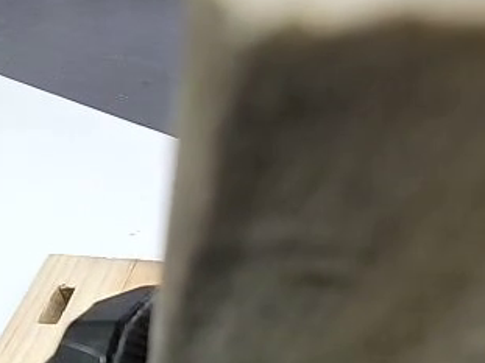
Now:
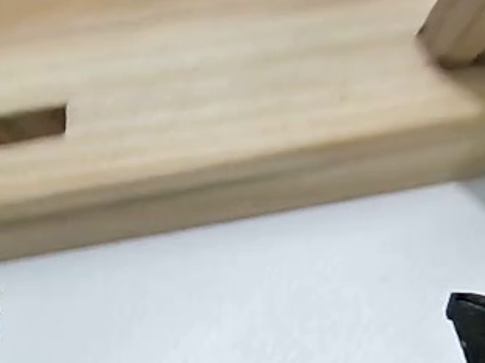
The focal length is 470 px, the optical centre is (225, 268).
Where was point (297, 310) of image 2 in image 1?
out of view
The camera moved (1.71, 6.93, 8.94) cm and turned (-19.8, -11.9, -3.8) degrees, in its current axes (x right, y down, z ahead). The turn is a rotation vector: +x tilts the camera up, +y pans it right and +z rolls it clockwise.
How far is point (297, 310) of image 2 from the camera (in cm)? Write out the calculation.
Same point in image 1: out of view, so can't triangulate
Estimated depth ~ 13.1 cm
